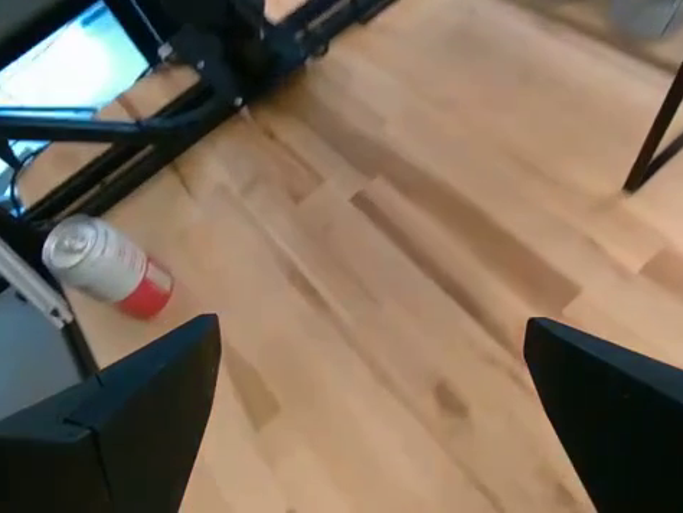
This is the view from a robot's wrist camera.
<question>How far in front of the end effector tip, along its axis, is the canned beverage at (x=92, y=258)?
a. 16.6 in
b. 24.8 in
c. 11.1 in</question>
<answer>c. 11.1 in</answer>
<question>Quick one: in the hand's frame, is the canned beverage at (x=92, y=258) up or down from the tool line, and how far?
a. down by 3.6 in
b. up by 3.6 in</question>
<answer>a. down by 3.6 in</answer>
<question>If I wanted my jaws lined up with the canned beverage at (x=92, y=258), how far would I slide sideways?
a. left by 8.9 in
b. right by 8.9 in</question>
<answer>a. left by 8.9 in</answer>
